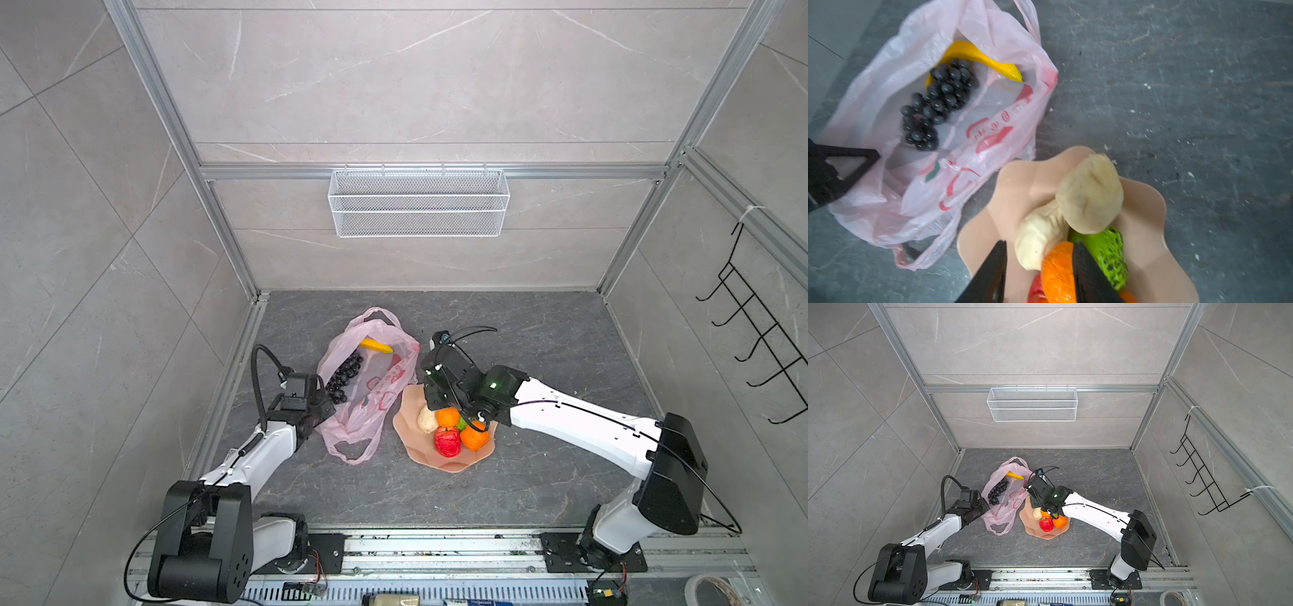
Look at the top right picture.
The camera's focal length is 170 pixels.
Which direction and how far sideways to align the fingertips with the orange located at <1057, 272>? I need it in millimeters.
18 mm right
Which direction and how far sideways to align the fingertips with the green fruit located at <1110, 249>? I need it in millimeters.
76 mm right
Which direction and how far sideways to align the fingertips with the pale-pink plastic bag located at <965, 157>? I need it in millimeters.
90 mm left
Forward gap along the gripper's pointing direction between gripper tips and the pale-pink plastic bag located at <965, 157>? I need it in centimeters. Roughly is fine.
12 cm
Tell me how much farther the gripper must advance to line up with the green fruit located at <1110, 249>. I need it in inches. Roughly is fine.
2 in
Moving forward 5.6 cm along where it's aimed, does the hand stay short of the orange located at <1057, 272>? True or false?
False
